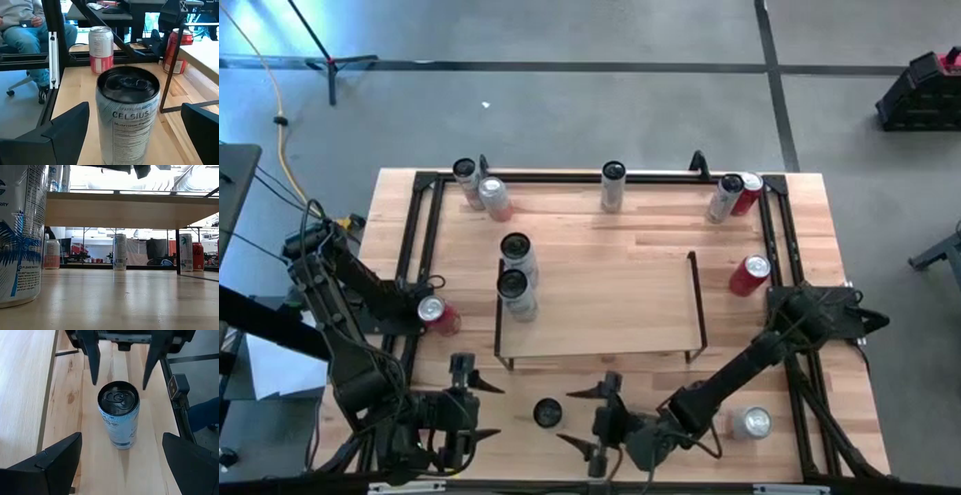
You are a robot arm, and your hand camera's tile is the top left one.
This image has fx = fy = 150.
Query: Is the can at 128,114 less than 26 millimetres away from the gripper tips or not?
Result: yes
